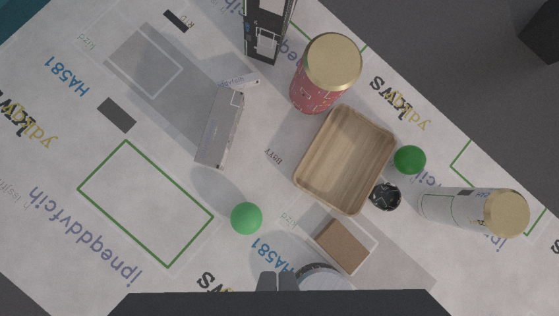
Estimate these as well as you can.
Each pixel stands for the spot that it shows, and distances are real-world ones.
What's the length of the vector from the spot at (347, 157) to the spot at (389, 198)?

approximately 3.4 inches

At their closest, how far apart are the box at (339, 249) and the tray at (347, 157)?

approximately 0.4 inches

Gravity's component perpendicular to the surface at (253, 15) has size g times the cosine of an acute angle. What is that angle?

approximately 90 deg

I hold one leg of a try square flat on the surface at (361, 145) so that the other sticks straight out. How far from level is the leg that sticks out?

approximately 90 deg

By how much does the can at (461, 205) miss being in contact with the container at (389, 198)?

approximately 1.3 inches

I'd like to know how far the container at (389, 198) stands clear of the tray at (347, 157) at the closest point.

approximately 0.2 inches

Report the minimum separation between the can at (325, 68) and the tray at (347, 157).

approximately 0.2 inches

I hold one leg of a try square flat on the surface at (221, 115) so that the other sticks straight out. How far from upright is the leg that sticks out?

approximately 0 deg

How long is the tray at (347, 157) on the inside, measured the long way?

approximately 5.1 inches

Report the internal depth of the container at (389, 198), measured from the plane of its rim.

approximately 0.6 inches

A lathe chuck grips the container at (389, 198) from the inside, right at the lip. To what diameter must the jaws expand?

approximately 1.4 inches

